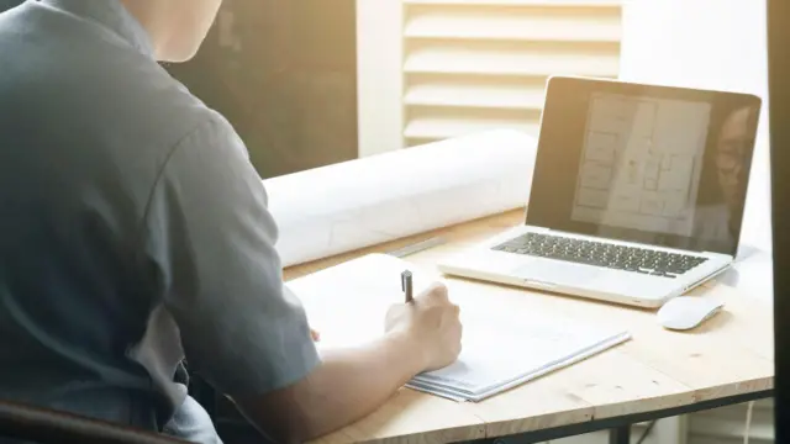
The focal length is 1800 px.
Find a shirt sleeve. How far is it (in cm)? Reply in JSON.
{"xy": [225, 267], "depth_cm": 170.2}
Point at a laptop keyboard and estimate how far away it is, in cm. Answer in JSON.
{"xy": [602, 255], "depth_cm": 225.0}
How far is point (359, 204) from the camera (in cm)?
231.4
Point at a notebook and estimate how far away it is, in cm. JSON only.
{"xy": [483, 323], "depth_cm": 206.0}
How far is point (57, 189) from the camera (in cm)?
167.9
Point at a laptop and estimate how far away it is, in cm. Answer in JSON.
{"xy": [626, 193], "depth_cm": 232.0}
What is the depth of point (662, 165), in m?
2.293
